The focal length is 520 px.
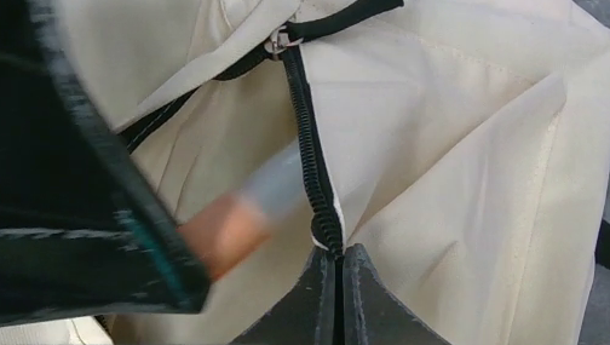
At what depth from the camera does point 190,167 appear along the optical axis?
238 millimetres

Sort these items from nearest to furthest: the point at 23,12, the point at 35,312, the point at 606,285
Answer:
the point at 23,12
the point at 35,312
the point at 606,285

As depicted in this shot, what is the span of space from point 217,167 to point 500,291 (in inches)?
5.38

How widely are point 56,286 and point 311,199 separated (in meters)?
0.069

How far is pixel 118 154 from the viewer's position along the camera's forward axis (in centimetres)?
13.3

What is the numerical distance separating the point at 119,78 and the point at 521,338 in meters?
0.207

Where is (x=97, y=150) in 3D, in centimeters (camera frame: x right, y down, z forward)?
(-4.9, -0.5, 12.8)

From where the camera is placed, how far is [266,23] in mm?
204

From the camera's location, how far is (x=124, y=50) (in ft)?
0.741

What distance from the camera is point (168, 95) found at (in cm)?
21.4

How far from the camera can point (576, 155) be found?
24.1 cm

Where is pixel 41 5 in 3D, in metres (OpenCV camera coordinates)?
(-0.051, -0.032, 0.107)

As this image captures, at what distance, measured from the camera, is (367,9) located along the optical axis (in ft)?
0.689

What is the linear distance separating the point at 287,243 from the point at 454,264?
0.235 feet

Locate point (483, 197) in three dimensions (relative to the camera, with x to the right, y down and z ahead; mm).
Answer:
(78, 11, 222)

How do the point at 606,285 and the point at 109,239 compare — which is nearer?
the point at 109,239

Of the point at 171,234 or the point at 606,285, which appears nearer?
the point at 171,234

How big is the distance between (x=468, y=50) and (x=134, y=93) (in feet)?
0.502

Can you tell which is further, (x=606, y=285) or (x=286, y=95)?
(x=606, y=285)

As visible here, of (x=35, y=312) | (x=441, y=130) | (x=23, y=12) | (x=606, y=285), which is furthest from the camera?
(x=606, y=285)

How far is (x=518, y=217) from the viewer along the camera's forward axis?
0.232 metres

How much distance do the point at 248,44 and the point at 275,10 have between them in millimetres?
17

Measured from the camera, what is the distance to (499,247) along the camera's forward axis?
22.5cm
